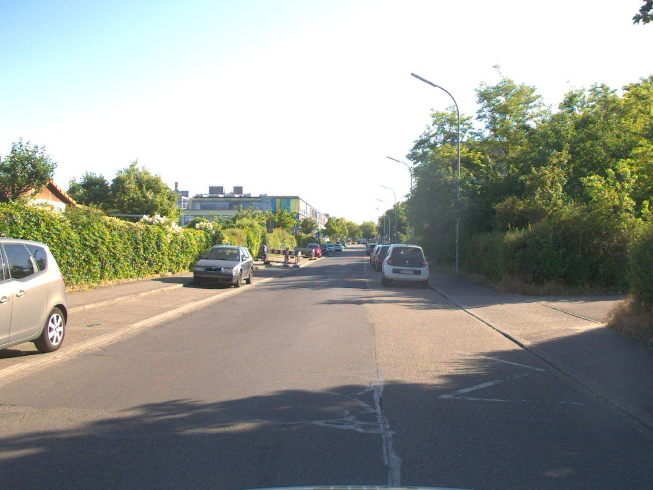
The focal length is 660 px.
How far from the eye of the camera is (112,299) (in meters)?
16.7

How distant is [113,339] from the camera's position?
1062 cm

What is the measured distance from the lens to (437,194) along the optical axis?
4234cm

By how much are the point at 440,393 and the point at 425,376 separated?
0.79m

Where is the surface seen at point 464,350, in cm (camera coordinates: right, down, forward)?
(201, 147, 958)

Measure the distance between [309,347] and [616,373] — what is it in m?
4.08

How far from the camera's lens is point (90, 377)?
7.24m

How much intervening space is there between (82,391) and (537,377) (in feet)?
16.7

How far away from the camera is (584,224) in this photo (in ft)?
66.1

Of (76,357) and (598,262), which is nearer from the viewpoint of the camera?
(76,357)

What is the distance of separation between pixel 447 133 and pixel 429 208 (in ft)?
15.5

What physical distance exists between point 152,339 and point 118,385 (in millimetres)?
3605

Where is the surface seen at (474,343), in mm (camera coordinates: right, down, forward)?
(2376, 1499, 10574)

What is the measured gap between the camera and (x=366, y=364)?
8.27 m

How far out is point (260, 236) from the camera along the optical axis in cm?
5181

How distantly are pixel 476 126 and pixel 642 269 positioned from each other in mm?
35939

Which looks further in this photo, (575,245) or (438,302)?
(575,245)

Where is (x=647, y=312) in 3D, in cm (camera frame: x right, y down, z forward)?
(523, 106, 1070)

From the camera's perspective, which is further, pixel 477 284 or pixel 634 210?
pixel 477 284

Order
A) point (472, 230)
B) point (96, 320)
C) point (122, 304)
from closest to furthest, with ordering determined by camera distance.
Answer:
point (96, 320)
point (122, 304)
point (472, 230)

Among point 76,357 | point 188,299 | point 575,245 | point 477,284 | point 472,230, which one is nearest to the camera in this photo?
point 76,357

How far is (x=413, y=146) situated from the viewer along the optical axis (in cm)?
4186

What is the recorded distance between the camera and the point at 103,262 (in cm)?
2120
